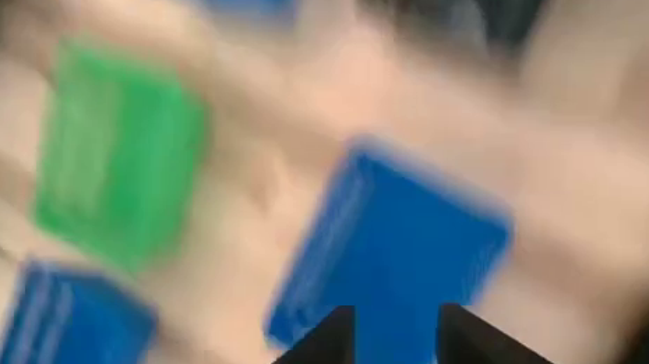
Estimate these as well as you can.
> Q: how far are the fingertips from the green basket at <123, 152>? Report lengths in mm.
373 mm
